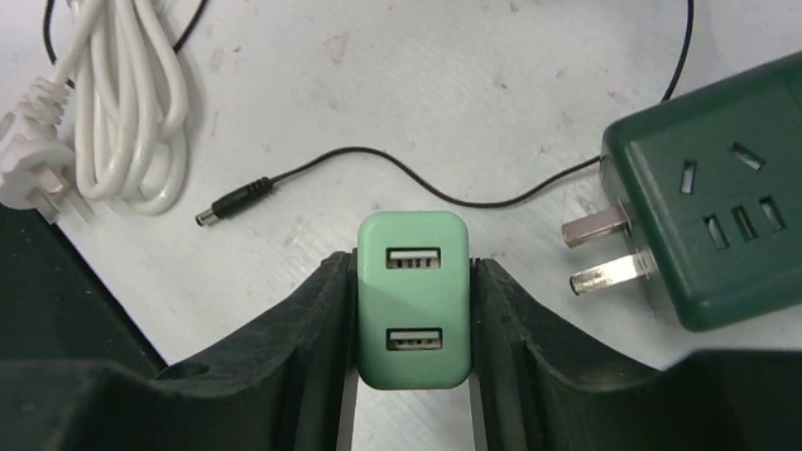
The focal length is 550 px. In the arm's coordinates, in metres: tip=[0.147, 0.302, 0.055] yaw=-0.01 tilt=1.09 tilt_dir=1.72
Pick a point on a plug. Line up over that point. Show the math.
Plug: pixel (414, 300)
Going straight down, the gripper lands at: (413, 264)
Gap right in the picture ≈ 0.009 m
Gap up in the picture ≈ -0.010 m
Picture right, in the arm's axes = (cos(yaw), sin(yaw)) = (cos(-0.01), sin(-0.01)) = (1.000, -0.010)
Picture up, in the arm's axes = (-sin(yaw), cos(yaw)) = (0.010, 1.000)
Move = gap right * picture right + gap up * picture up = 0.009 * (1.000, -0.010) + (-0.010) * (0.010, 1.000) = (0.009, -0.010) m
Goal = tip + move = (0.147, 0.302) + (0.009, -0.010) = (0.156, 0.292) m
Distance to move = sqrt(0.009^2 + (-0.010)^2) = 0.013 m
Lined up already (within 0.02 m)? 0.013 < 0.02, so yes
